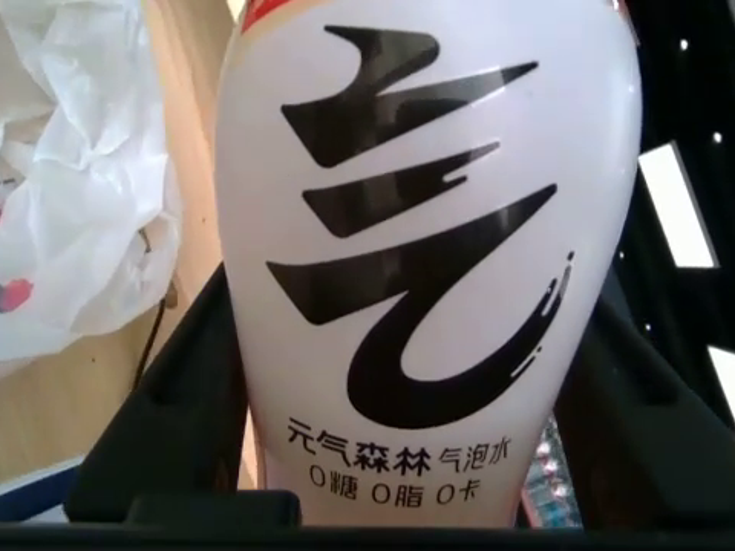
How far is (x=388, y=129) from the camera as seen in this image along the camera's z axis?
2.46 inches

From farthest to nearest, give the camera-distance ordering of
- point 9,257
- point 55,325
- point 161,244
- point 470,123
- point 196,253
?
point 196,253, point 161,244, point 9,257, point 55,325, point 470,123

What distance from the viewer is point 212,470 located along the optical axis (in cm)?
7.3

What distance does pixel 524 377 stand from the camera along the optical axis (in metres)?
0.080

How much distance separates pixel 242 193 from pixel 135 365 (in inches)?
14.31

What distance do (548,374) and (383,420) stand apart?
0.093 ft

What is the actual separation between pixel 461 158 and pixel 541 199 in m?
0.013

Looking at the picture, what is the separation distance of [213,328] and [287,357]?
0.072ft

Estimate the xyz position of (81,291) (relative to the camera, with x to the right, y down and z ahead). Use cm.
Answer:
(-15.9, 0.9, 27.5)

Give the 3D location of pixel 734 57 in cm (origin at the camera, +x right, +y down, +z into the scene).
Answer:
(195.7, -116.9, 272.7)

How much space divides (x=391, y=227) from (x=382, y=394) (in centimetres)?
2.7

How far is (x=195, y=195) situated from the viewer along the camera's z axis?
0.513m

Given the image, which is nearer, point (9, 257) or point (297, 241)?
point (297, 241)

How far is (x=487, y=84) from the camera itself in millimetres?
61

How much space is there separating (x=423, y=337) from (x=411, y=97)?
33mm

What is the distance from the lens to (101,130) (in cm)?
34.4

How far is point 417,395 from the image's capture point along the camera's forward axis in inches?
3.05

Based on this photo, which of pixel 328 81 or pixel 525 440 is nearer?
pixel 328 81

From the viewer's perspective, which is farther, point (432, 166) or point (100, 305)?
point (100, 305)

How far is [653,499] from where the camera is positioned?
67mm

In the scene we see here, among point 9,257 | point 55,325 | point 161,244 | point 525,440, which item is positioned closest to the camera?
point 525,440

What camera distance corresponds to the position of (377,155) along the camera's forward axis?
6.4cm

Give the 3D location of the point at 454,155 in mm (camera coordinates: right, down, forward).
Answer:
(11, -15, 63)
